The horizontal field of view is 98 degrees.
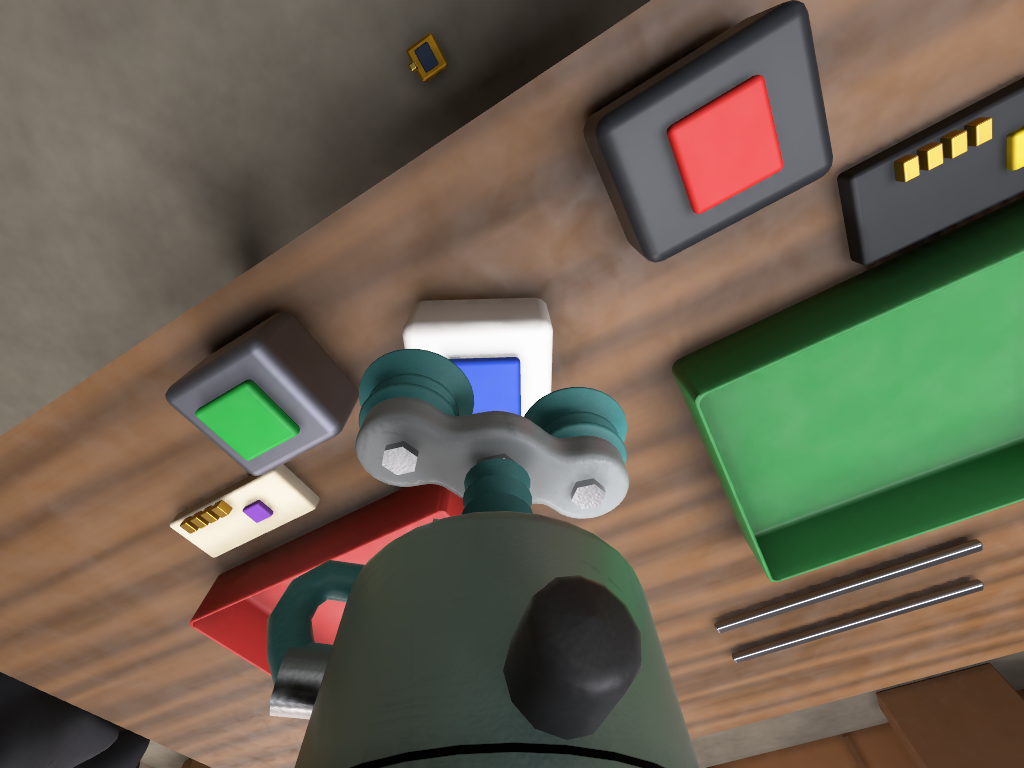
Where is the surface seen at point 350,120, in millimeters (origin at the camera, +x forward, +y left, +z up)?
(914, 330, 538)

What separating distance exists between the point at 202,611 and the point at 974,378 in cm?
65.6

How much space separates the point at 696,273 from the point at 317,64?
3.061 ft

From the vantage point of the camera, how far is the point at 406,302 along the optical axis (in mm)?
301

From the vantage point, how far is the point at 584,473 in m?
0.11

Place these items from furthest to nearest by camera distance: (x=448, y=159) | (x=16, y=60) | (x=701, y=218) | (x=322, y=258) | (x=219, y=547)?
(x=16, y=60), (x=219, y=547), (x=322, y=258), (x=448, y=159), (x=701, y=218)

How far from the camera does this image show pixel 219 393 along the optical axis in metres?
0.27

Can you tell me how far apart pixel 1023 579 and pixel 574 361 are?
0.56 meters

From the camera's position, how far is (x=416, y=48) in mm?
837

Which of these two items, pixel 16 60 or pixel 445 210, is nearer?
pixel 445 210

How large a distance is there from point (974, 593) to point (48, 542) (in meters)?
0.93

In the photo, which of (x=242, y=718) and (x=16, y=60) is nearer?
(x=242, y=718)

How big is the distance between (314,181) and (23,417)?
1.11 meters

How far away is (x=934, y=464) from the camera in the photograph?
15.07 inches

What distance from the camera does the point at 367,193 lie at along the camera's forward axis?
266mm

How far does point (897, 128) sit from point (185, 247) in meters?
1.26

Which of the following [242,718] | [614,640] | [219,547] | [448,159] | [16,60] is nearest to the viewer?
[614,640]

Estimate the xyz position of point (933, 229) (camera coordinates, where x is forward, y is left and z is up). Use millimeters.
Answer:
(271, -255, 94)

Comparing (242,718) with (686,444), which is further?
(242,718)

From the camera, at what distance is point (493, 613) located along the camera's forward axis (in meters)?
0.05

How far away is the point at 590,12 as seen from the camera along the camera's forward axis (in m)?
0.84

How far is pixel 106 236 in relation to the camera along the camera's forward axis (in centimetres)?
101.4

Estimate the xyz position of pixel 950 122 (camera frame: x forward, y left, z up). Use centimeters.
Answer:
(24.6, -24.1, 14.4)
